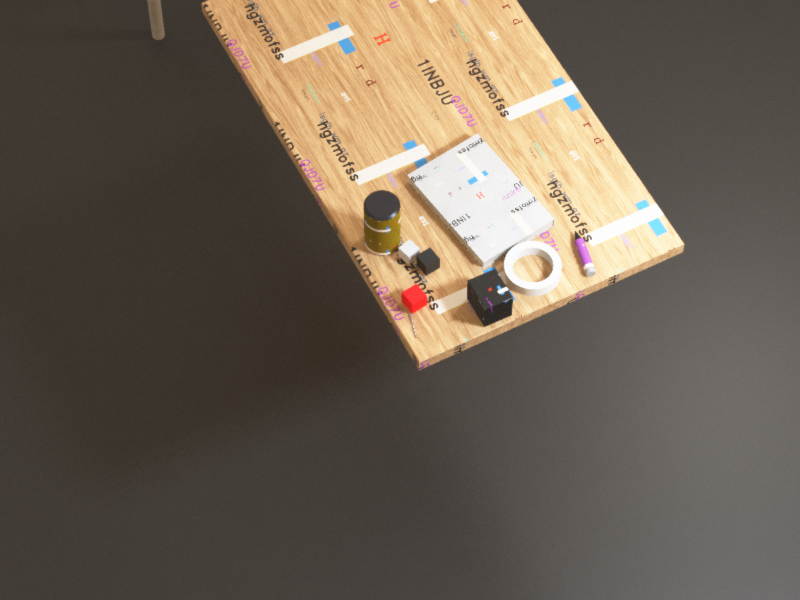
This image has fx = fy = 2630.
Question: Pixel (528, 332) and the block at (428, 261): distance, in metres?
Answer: 0.75

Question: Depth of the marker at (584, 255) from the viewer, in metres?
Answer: 4.76

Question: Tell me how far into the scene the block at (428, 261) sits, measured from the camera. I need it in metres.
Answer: 4.74

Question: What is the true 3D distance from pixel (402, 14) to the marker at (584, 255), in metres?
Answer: 0.66

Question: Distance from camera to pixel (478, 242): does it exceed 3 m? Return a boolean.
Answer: true

